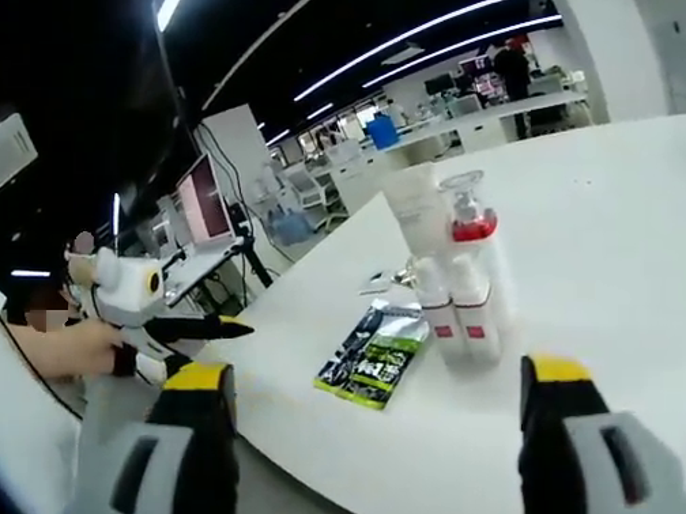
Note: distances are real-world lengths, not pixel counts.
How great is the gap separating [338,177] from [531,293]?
2964mm

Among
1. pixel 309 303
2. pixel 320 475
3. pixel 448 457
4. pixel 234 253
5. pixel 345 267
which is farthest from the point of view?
pixel 234 253

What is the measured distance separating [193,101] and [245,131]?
1.11 m

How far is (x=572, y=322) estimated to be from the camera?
0.21 metres

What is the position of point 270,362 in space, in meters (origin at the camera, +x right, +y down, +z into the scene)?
(-0.114, 0.162, 0.409)

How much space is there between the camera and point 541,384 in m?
0.07

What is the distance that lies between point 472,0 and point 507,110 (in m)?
2.72

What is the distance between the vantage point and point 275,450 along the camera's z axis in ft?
0.82

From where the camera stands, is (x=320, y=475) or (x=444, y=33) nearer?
(x=320, y=475)

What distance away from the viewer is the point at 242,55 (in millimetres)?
2845

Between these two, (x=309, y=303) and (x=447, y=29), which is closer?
(x=309, y=303)

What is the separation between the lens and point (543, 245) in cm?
33.0

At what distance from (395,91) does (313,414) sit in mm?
5829

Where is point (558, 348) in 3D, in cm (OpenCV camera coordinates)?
(19.3, 9.0, 19.7)

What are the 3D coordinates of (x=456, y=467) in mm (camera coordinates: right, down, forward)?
(80, 164, 162)

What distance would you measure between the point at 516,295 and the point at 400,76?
5.76 meters

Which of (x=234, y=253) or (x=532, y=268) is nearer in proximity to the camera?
(x=532, y=268)

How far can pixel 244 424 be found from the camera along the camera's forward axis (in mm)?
305

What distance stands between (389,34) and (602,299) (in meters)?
5.01

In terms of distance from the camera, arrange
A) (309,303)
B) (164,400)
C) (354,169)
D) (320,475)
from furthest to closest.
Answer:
(354,169), (309,303), (320,475), (164,400)

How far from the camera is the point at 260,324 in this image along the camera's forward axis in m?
0.54

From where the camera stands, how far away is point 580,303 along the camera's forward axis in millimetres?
218

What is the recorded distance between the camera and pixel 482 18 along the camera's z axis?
3333 millimetres
